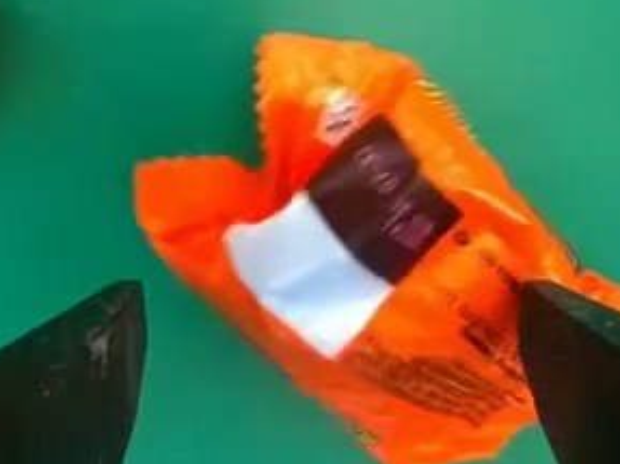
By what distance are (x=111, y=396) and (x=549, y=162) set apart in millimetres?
84

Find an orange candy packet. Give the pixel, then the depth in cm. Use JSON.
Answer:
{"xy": [383, 251], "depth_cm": 10.4}

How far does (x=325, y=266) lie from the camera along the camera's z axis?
103 millimetres

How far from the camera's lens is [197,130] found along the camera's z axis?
115 millimetres

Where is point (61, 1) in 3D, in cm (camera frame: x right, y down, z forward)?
(-3.9, -3.6, 10.6)

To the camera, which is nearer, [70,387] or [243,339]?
[70,387]

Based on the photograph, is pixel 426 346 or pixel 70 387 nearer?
pixel 70 387

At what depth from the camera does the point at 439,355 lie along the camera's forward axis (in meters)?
0.111

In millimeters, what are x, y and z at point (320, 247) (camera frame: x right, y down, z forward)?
(1, 2, 102)

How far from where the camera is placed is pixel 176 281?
121 millimetres

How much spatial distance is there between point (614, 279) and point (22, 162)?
0.352 feet

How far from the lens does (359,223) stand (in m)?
0.102

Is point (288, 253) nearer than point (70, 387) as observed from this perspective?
No

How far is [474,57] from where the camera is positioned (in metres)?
0.119

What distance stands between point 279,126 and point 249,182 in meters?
0.011

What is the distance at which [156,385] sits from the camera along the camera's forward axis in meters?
0.125

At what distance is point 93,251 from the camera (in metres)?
0.117

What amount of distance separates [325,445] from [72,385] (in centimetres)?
7.0
